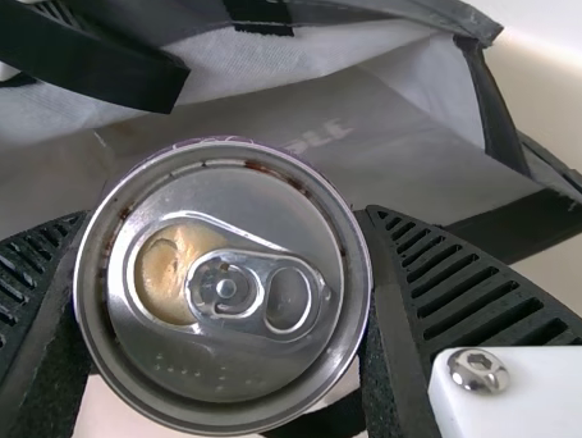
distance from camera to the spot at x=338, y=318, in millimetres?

95 millimetres

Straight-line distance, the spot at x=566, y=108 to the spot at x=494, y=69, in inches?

3.0 inches

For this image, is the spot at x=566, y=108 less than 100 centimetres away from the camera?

Yes

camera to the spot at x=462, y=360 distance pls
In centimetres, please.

6.8 centimetres

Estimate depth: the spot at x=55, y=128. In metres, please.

0.229 metres

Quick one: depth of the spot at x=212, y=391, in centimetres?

9.4 centimetres

